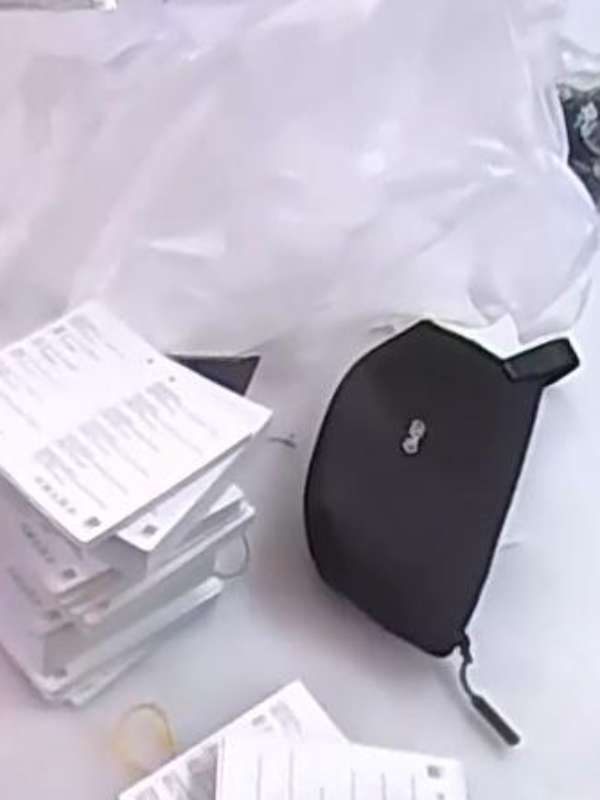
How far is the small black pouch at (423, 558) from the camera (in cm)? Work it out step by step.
Endpoints: (570, 338), (508, 745)
Physical size ≈ 20.0 cm
Apparent size = sqrt((570 - 508)^2 + (745 - 338)^2) = 412 px
Focal length ≈ 1170 px
Depth = focal length * physical size / apparent size = 1170 * 20.0 / 412 = 56.8 cm
